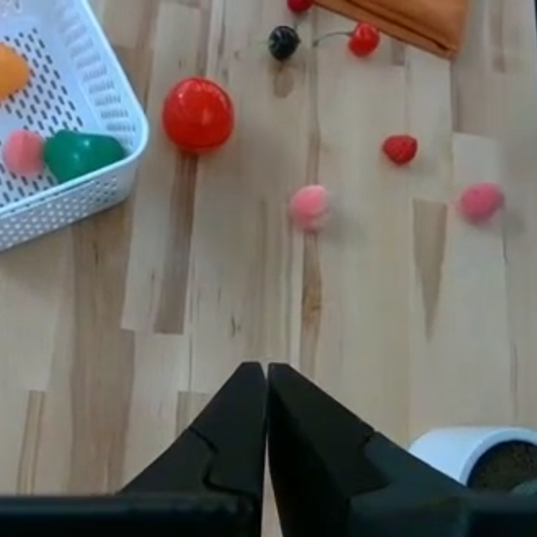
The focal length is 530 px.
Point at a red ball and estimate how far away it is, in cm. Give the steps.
Pixel: (198, 105)
Edges: (199, 79), (199, 152)
Size in the image = 152 - 79 = 73 px
Real size ~ 5.3 cm
Distance = focal length * real size / size in the image = 530 * 5.3 / 73 = 38.5 cm
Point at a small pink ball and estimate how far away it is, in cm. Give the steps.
Pixel: (23, 146)
Edges: (23, 129), (23, 173)
Size in the image = 173 - 129 = 44 px
Real size ~ 3.0 cm
Distance = focal length * real size / size in the image = 530 * 3.0 / 44 = 36.1 cm
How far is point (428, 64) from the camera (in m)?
0.476
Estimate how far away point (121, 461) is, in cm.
35.8
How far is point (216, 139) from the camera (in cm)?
39.2
